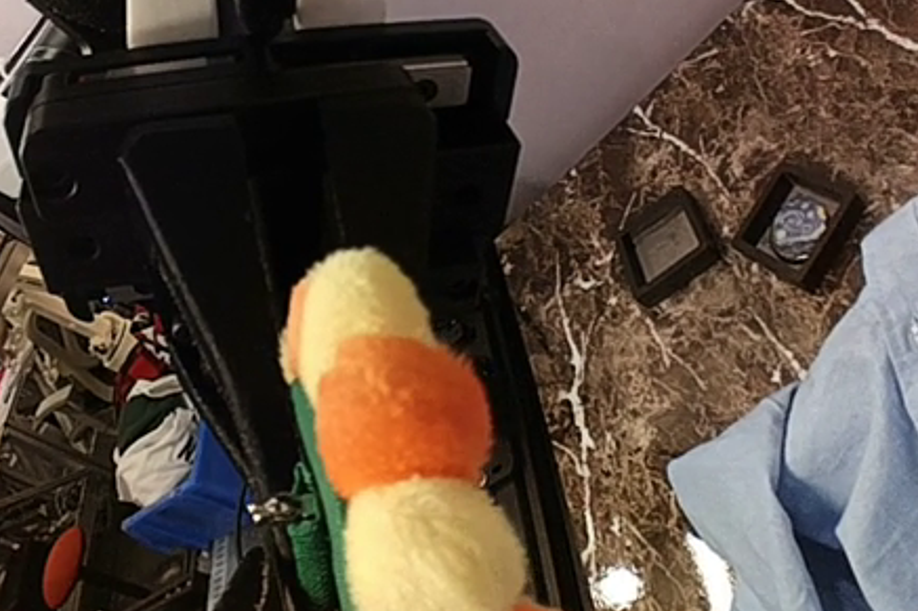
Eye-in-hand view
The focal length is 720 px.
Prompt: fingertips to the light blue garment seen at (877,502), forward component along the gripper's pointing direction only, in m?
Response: Approximately 0.086 meters.

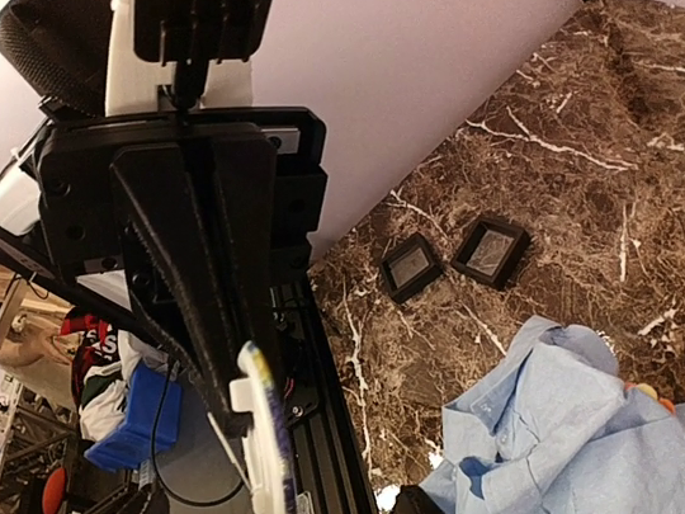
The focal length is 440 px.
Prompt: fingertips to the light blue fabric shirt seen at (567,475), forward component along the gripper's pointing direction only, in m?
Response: Approximately 0.060 meters.

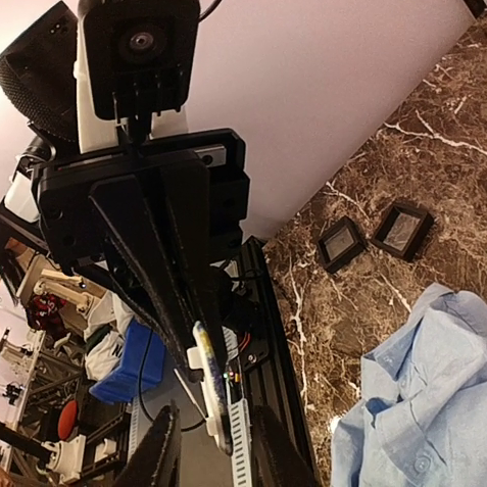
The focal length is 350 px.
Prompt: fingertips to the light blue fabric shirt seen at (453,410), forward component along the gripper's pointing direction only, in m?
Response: Approximately 0.049 meters.

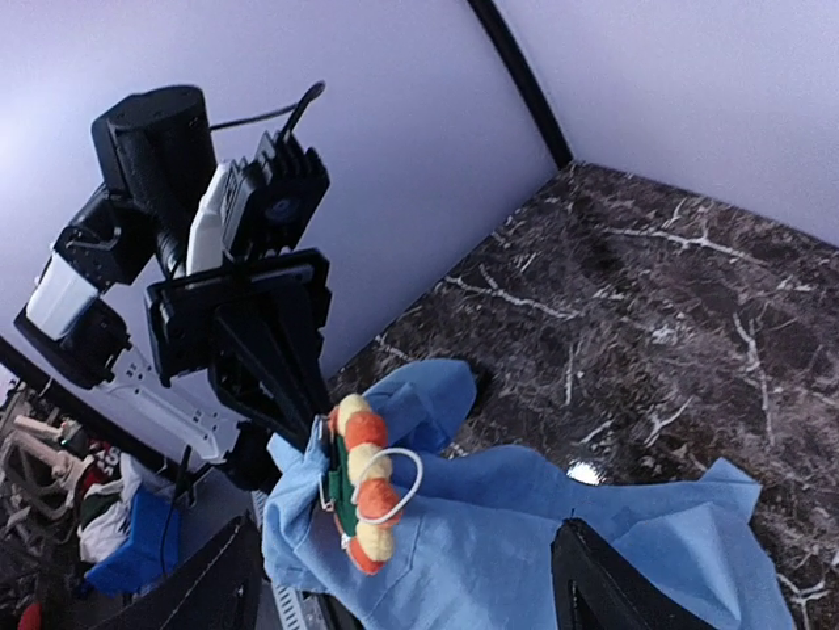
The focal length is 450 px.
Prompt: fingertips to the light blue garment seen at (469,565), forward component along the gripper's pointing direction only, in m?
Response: Approximately 0.067 meters.

